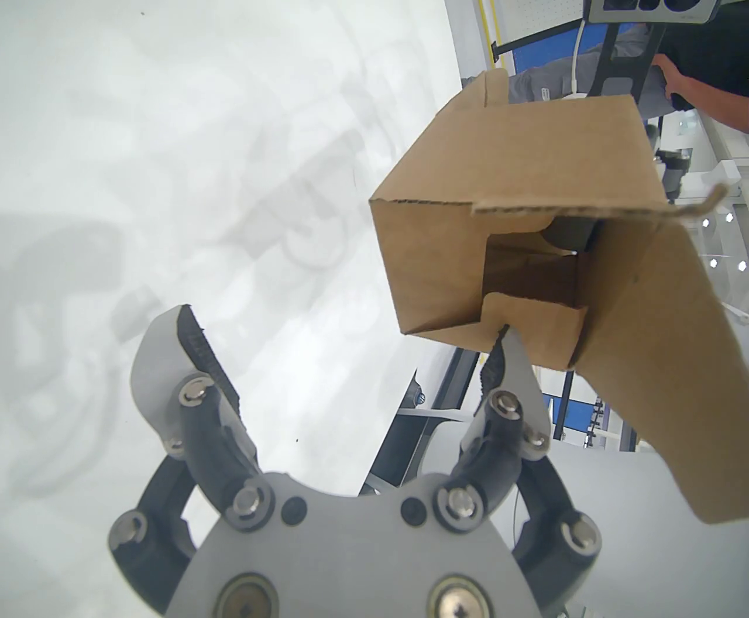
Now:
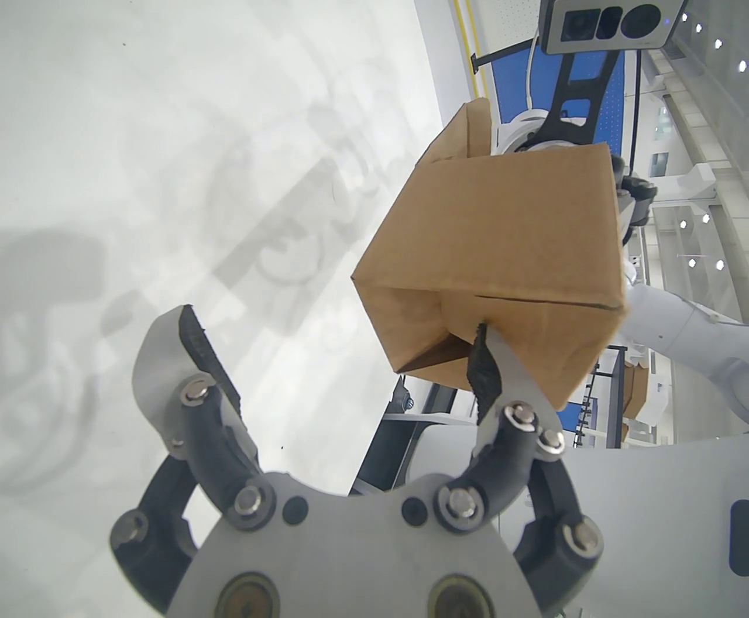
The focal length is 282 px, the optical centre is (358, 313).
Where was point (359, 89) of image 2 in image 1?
[384, 71]
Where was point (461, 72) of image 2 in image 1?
[482, 60]
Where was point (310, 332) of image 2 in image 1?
[328, 325]
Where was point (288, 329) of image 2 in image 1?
[306, 320]
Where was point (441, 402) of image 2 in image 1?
[451, 398]
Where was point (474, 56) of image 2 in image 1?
[494, 44]
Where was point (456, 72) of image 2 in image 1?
[477, 60]
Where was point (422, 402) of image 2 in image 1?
[432, 398]
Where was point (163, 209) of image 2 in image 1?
[184, 195]
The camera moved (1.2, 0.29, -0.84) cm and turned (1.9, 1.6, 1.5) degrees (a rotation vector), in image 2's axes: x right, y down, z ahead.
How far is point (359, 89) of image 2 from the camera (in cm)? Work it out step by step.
Same point in image 1: (384, 71)
Lens distortion: too large to triangulate
Depth ≈ 31.4 cm
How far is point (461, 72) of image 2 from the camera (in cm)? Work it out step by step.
Same point in image 1: (482, 60)
Lens distortion: too large to triangulate
Depth ≈ 207.2 cm
